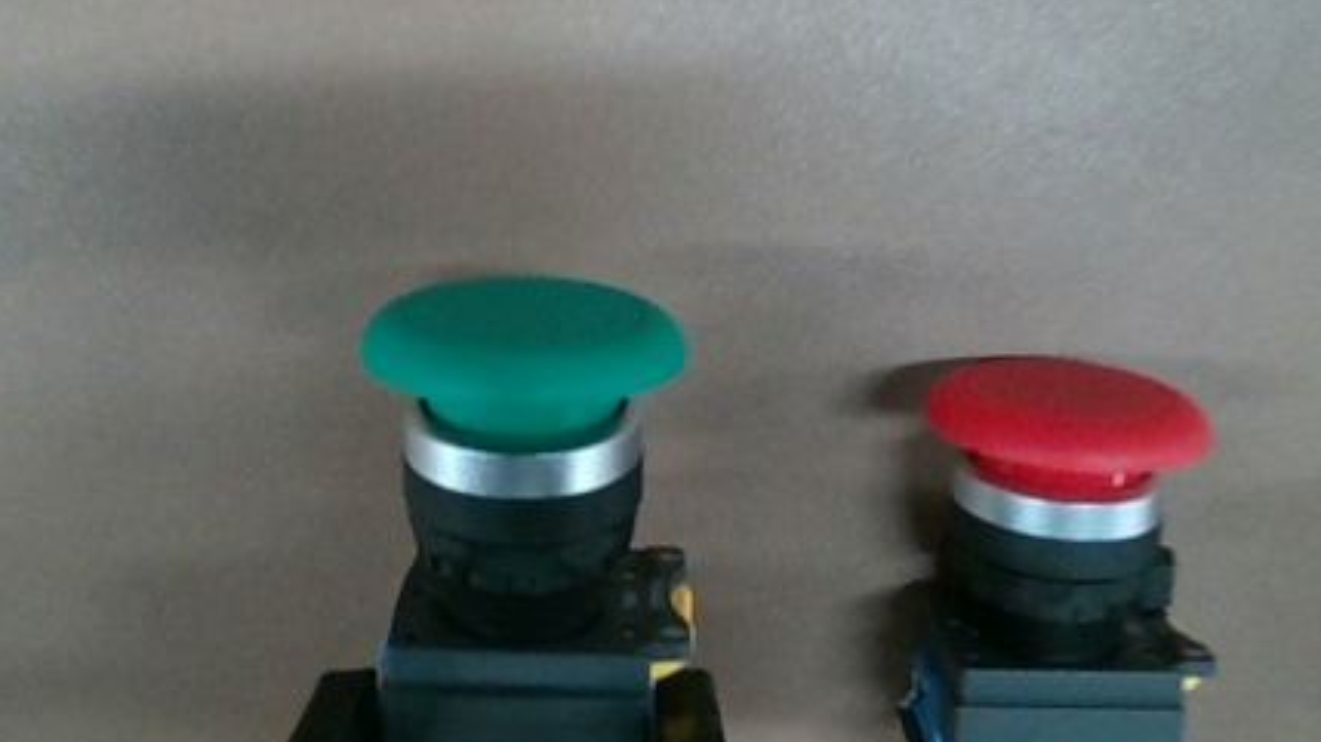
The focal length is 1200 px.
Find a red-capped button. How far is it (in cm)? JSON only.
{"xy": [1063, 429], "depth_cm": 16.0}
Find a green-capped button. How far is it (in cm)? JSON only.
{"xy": [528, 346], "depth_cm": 14.5}
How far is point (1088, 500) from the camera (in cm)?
16.0
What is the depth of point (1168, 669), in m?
0.164
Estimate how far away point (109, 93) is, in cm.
18.6
